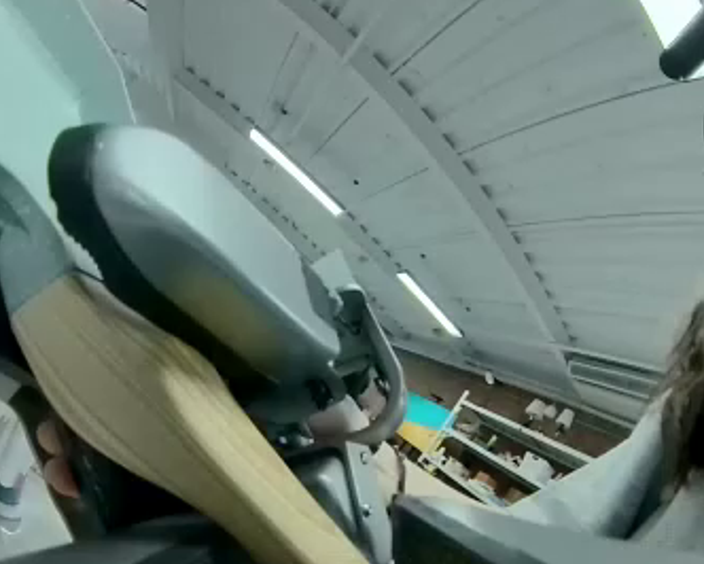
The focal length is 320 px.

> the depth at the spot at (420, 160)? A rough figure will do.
2.7m
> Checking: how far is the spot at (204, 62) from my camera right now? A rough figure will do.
3.2m
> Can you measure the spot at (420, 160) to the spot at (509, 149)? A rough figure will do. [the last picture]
0.8m
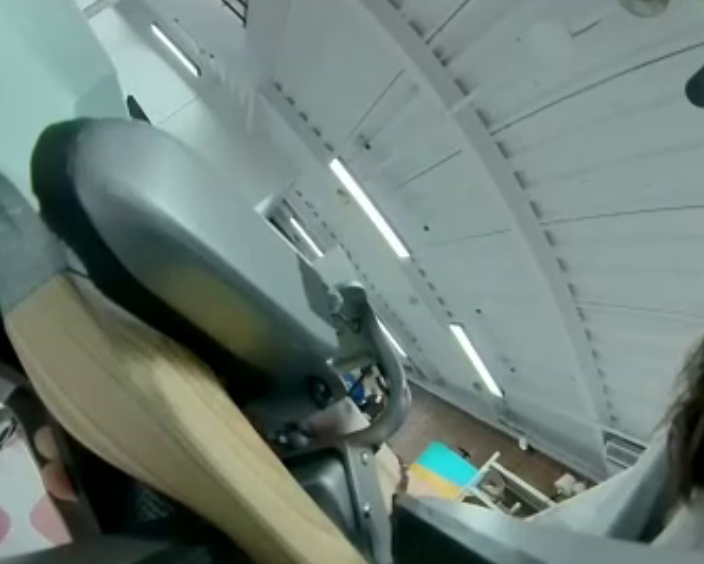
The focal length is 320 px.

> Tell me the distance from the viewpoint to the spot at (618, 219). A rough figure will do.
1.7m
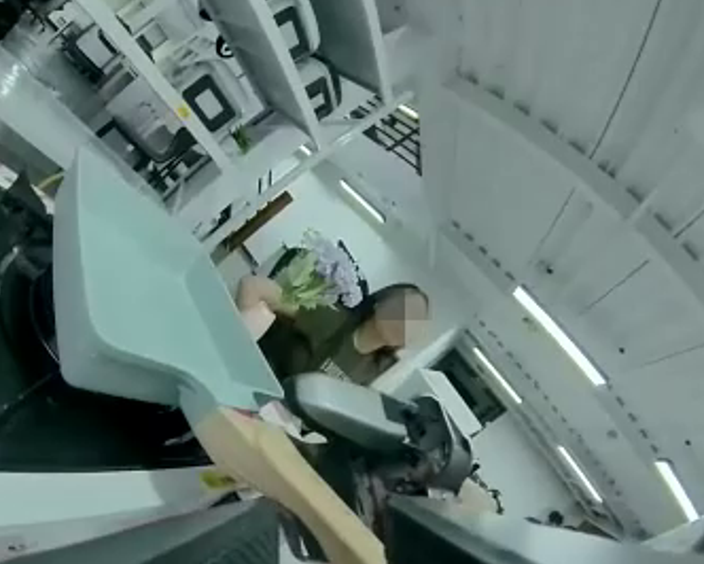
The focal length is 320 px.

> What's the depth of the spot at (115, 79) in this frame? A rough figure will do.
3.6m
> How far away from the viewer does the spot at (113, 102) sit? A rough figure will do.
3.5m
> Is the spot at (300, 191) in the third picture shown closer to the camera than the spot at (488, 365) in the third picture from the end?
nope
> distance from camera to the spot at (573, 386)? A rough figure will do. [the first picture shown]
3.4m
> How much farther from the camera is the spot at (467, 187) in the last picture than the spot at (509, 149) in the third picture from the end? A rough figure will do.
1.5m
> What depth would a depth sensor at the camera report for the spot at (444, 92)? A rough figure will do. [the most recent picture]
2.4m
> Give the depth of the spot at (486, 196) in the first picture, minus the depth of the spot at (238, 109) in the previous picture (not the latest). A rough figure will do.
-2.2m
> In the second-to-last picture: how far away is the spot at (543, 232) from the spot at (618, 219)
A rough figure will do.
0.6m
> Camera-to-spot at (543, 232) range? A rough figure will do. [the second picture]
2.3m
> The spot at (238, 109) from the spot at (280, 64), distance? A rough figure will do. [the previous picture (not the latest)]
1.6m
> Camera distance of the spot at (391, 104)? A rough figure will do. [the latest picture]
1.6m
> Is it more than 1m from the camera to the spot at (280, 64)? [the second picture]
yep
